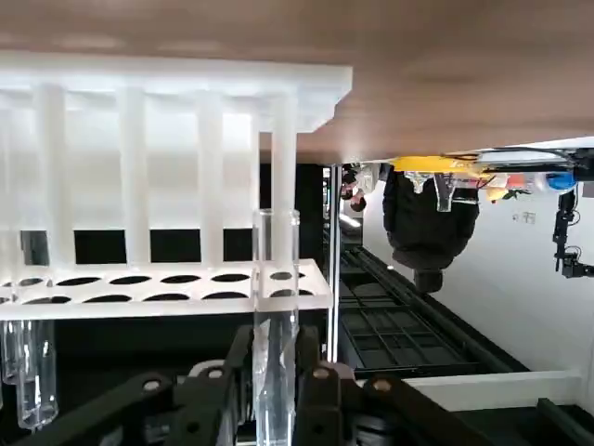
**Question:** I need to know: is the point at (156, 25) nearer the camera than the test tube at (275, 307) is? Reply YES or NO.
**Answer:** YES

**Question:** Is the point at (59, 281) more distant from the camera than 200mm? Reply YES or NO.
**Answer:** NO

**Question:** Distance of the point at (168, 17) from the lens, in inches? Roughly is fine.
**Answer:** 3in

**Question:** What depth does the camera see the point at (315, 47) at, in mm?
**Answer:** 102mm

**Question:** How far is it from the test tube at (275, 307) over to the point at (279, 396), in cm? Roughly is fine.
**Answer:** 4cm

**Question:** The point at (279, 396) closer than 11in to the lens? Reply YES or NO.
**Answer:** YES

